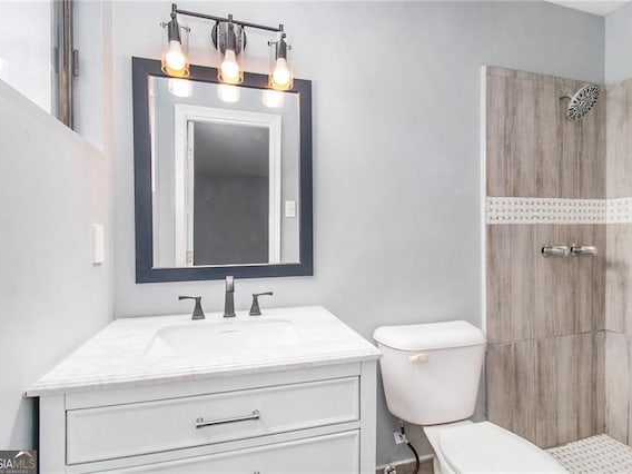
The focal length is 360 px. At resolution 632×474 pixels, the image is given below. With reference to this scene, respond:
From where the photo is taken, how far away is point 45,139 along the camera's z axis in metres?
0.88

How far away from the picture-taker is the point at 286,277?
1.56m

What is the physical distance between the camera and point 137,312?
1413 mm

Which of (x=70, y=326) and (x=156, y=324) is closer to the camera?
(x=70, y=326)

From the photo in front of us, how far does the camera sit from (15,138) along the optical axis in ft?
2.47

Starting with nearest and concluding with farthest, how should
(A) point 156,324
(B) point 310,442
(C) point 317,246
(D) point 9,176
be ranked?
1. (D) point 9,176
2. (B) point 310,442
3. (A) point 156,324
4. (C) point 317,246

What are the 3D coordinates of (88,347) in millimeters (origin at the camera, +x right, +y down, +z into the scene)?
(-671, 327, 1069)

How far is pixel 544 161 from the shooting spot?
1.91m

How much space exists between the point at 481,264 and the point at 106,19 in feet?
6.33

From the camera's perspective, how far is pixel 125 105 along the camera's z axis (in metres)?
1.40

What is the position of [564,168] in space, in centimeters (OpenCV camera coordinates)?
(137, -38, 195)

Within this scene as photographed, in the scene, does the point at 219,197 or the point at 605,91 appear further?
the point at 605,91

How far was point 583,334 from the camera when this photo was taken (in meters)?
2.01

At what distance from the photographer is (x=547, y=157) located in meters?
1.91

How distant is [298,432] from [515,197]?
1573 mm

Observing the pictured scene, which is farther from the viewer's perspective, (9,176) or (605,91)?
(605,91)

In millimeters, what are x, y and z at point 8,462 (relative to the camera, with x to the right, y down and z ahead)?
(-626, 459, 741)

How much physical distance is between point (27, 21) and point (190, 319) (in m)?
1.03

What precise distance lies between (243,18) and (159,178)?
750 mm

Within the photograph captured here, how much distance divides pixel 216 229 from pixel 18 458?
90cm

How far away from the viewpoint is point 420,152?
173 cm

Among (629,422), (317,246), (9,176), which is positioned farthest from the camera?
(629,422)

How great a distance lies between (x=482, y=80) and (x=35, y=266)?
6.48ft
